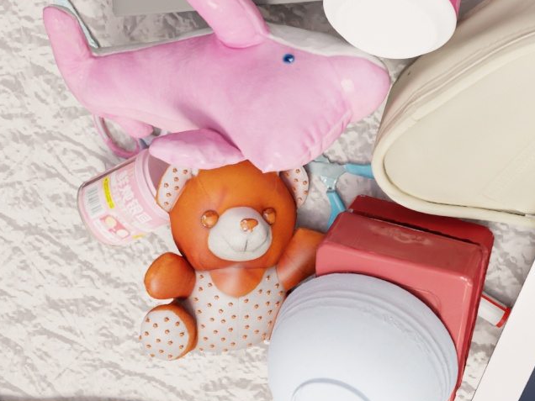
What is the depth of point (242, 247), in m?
0.60
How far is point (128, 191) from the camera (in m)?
0.64
